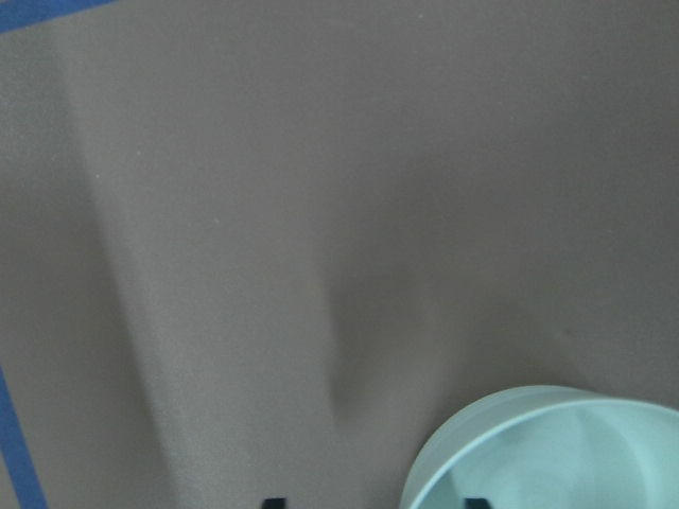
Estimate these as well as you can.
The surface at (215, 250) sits 6.7 inches from the camera.
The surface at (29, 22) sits 6.5 inches from the camera.
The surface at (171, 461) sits 6.9 inches from the camera.
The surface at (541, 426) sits 6.9 inches from the camera.
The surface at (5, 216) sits 6.7 inches from the camera.
